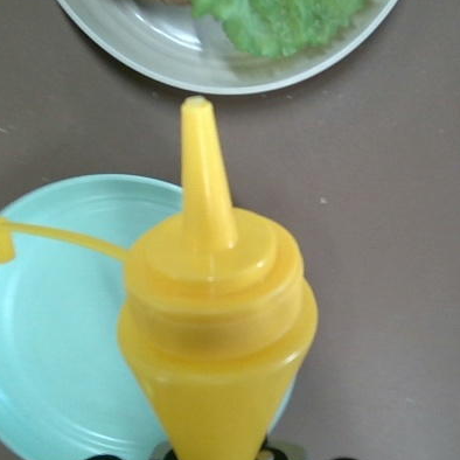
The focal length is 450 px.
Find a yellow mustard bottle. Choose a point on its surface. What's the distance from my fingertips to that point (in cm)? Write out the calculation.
Where the fingertips would meet: at (239, 424), depth: about 16.4 cm
Yellow mustard bottle: at (217, 322), depth: about 9.7 cm
Forward = object depth - fingertip depth = 9.7 - 16.4 = -6.7 cm
Right of the fingertips: about 0.0 cm
Down from the fingertips: about -4.6 cm
Straight-line distance = sqrt(forward^2 + right^2 + down^2) = sqrt((-6.7)^2 + 0.0^2 + (-4.6)^2) = 8.1 cm
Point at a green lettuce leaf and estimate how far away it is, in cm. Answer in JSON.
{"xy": [272, 18], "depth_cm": 21.9}
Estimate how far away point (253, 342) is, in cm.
10.1
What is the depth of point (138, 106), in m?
0.254
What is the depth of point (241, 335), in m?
0.099
